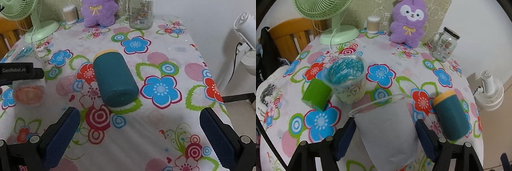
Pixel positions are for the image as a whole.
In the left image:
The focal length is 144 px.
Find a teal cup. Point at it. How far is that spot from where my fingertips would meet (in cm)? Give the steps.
Where the fingertips would meet: at (141, 107), depth: about 12.9 cm
Teal cup: at (115, 78), depth: about 23.5 cm
Ahead = object depth - fingertip depth = 23.5 - 12.9 = 10.6 cm
Right of the fingertips: about -4.2 cm
Down from the fingertips: about -1.8 cm
Straight-line distance = sqrt(ahead^2 + right^2 + down^2) = sqrt(10.6^2 + (-4.2)^2 + (-1.8)^2) = 11.5 cm
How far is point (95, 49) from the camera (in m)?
0.393
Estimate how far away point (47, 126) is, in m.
0.210
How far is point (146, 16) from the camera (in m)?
0.444
